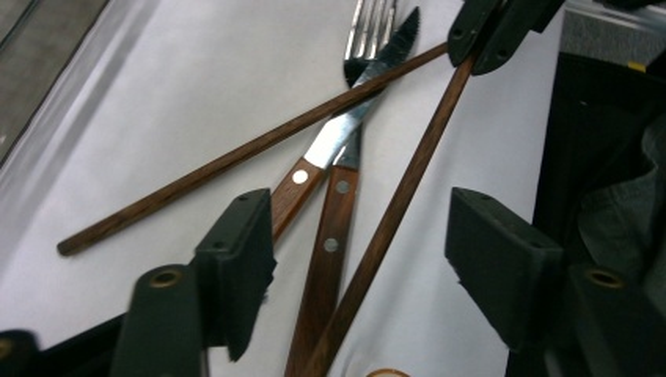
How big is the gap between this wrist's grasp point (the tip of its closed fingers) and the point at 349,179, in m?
0.043

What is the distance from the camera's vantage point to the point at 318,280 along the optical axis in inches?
5.62

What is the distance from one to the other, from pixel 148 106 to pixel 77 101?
0.036 metres

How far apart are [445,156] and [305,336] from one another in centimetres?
10.7

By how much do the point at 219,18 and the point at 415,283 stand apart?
6.83 inches

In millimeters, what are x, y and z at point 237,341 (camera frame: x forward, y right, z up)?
(72, -20, -32)

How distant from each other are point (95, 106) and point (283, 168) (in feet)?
0.333

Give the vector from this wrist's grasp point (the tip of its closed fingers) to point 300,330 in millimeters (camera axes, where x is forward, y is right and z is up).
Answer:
(24, -22, -50)

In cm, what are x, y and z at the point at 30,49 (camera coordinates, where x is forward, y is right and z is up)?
(15.3, -13.6, 6.3)

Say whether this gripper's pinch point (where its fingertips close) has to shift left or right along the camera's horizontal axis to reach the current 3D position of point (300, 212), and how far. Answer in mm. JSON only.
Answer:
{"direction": "left", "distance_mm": 25}

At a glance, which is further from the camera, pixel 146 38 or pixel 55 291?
pixel 146 38

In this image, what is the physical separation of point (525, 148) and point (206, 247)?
0.164m

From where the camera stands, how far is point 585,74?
11.64 inches

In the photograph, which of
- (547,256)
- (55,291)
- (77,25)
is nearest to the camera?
(547,256)

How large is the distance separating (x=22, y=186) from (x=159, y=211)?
0.065 metres

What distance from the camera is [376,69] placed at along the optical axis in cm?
17.8

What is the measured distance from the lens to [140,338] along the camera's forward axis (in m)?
0.052

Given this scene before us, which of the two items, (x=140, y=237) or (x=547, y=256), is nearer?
(x=547, y=256)

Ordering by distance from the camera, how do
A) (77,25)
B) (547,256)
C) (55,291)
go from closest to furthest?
(547,256), (55,291), (77,25)

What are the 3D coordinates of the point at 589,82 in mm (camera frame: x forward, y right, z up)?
(290, 221, 91)

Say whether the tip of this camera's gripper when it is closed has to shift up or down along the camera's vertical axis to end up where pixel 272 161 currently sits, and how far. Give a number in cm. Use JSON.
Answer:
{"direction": "up", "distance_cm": 2.1}

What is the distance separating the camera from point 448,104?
0.392 feet

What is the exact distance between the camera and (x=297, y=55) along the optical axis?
183mm

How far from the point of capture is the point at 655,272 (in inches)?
7.75

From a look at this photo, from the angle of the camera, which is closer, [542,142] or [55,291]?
[55,291]

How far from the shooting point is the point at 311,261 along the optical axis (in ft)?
0.479

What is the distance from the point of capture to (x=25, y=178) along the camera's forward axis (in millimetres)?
159
